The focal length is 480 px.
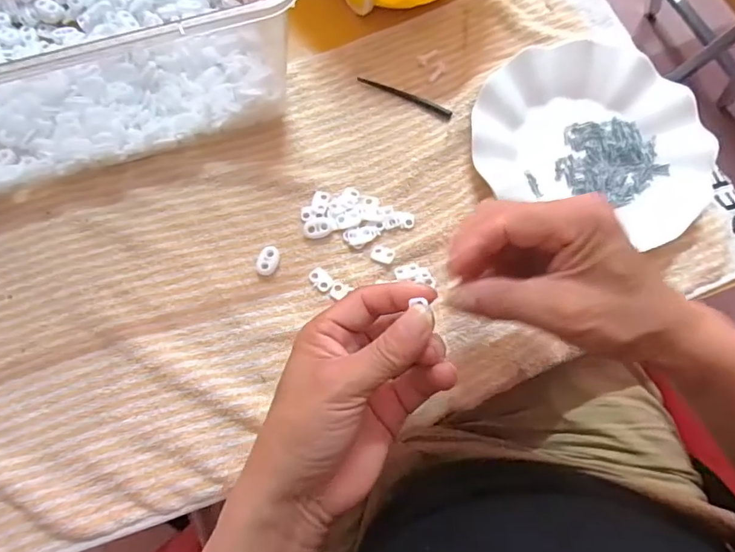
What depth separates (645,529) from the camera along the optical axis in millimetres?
355

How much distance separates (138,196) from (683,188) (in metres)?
0.427

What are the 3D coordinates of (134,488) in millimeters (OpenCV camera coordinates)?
(-152, 138, 317)

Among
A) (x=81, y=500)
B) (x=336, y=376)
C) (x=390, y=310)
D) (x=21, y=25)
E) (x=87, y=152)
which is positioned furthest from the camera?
(x=21, y=25)

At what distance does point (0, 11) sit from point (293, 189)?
31.9cm

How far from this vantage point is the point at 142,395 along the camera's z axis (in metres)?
0.334

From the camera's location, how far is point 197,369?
339 millimetres

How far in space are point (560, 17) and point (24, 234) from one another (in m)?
0.498

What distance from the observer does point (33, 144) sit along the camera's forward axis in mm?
365

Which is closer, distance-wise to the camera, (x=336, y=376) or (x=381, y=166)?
(x=336, y=376)

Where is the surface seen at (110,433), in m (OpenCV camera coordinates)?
(-0.174, 0.106, 0.326)

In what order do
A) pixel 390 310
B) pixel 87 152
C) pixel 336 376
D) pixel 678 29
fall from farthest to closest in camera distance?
1. pixel 678 29
2. pixel 87 152
3. pixel 390 310
4. pixel 336 376

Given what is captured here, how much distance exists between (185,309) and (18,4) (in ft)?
1.078

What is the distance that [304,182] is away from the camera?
38.0cm

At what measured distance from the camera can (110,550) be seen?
74.6 centimetres

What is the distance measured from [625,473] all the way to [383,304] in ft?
0.868

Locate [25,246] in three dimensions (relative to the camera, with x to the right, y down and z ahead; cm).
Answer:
(-26.6, -2.3, 36.4)

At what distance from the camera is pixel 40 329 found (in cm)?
34.2

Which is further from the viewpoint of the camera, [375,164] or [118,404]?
[375,164]

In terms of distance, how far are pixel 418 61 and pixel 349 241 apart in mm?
179

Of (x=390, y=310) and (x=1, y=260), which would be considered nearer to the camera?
(x=390, y=310)

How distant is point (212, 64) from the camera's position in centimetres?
39.0

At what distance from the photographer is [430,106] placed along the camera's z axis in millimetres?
407
